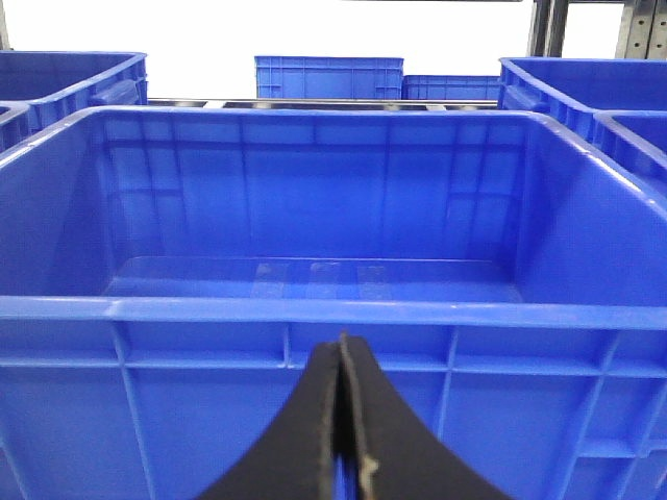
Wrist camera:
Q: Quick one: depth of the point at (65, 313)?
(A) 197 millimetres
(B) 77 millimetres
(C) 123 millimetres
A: A
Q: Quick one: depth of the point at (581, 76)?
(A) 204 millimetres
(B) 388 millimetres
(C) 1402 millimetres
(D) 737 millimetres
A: D
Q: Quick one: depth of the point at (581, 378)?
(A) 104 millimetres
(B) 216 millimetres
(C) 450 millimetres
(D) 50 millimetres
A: B
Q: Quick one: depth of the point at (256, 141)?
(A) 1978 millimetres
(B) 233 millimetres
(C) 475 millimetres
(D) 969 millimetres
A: C
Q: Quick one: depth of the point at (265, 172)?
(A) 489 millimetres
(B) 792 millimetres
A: A
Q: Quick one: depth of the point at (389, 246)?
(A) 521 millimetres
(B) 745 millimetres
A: A
